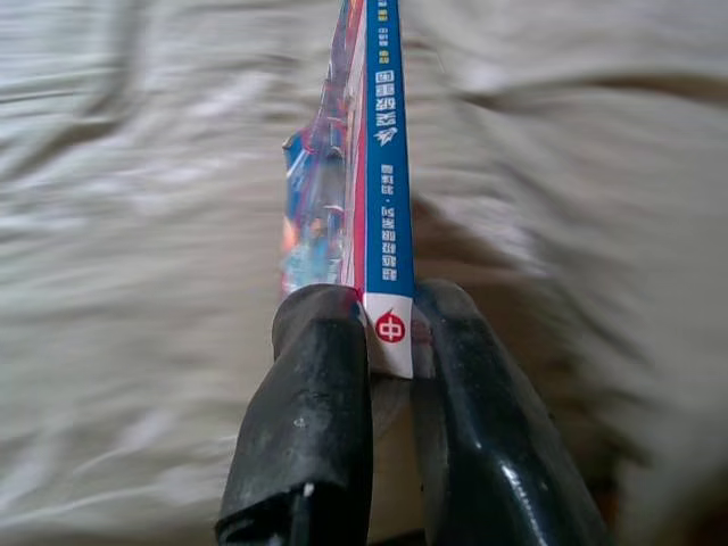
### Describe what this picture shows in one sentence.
A black two-fingered gripper holds a thin book with a blue and white spine over a wrinkled beige cloth.

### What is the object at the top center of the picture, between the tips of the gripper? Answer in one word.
Book

### Work out which of the spot at pixel column 537, row 303 and the spot at pixel column 307, row 352 is closer to the camera.
the spot at pixel column 307, row 352

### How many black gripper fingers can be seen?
Two fingers

### how far apart the spot at pixel column 307, row 352 and the thin book @ column 375, row 171
Measure in millimeters. Roughly is fine.
~48 millimeters

### What is the distance between the camera and the thin book @ column 375, row 171 in millimeters? Roughly is fine.
~100 millimeters

